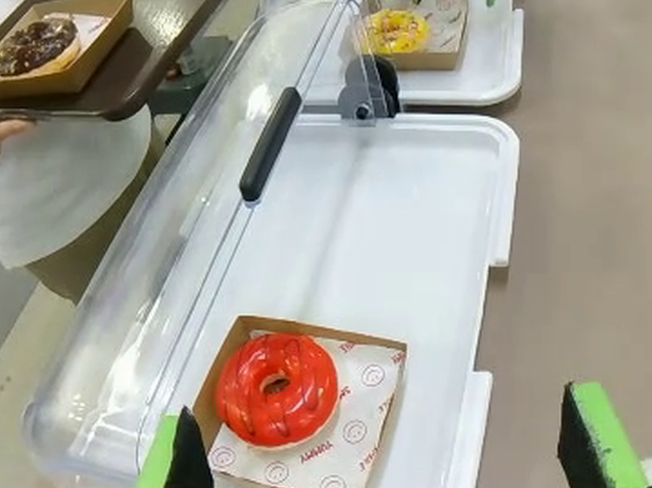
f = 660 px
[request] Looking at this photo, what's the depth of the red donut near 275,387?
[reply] It's about 48 centimeters away.
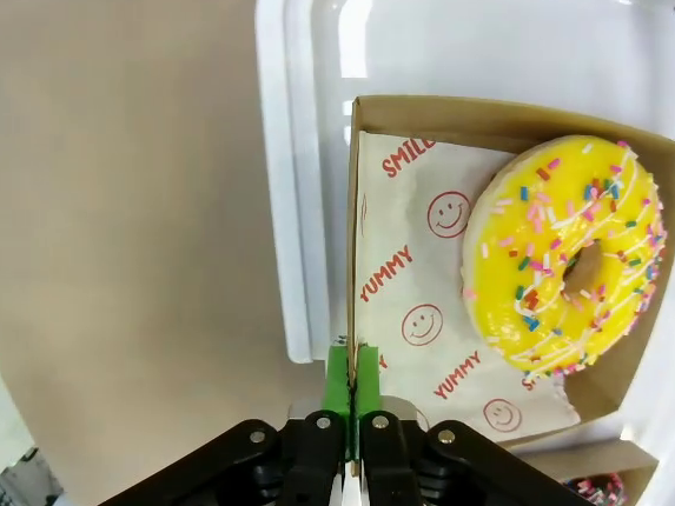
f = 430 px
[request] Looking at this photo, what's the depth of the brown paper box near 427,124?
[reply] It's about 14 centimeters away.
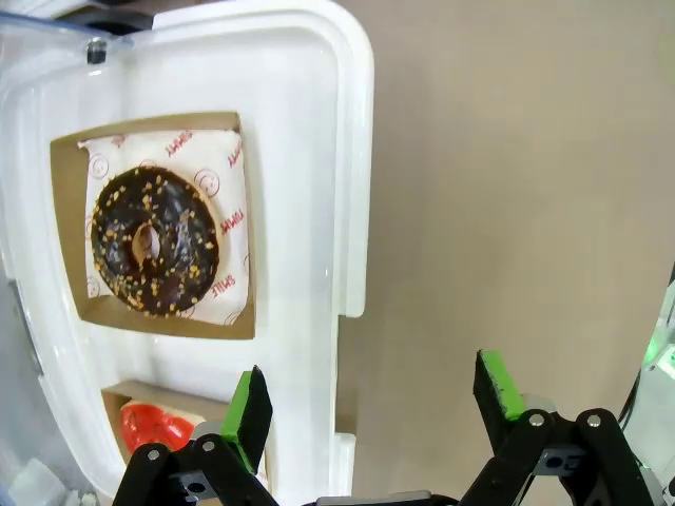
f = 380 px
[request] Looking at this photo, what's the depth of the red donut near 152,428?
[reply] It's about 26 centimeters away.
